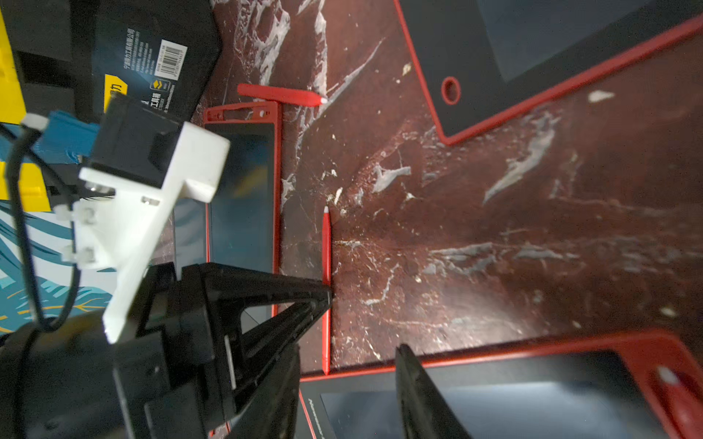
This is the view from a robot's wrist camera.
**Question:** So how far away from us is the spot at pixel x=550, y=161 in this picture? Give it in millimetres.
**Answer:** 92

**Question:** Does the gap between the lens and the spot at pixel x=521, y=177 exceed 160 mm?
**Answer:** No.

**Question:** Can you measure the spot at pixel x=550, y=324 to the spot at pixel x=59, y=226? Give it in millimetres.
**Answer:** 820

**Question:** What is the distance between the camera and the spot at pixel x=609, y=145? Give it in millimetres.
**Answer:** 82

**Question:** Quick one: depth of the spot at pixel x=153, y=35? Give it in millimetres.
**Answer:** 202

**Question:** At what distance from the camera does the spot at pixel x=550, y=324 appear? Give it in millimetres.
**Answer:** 97

**Question:** Looking at this photo, would you say the spot at pixel x=316, y=332 is nearer to the camera than the spot at pixel x=59, y=226?
**Answer:** Yes.

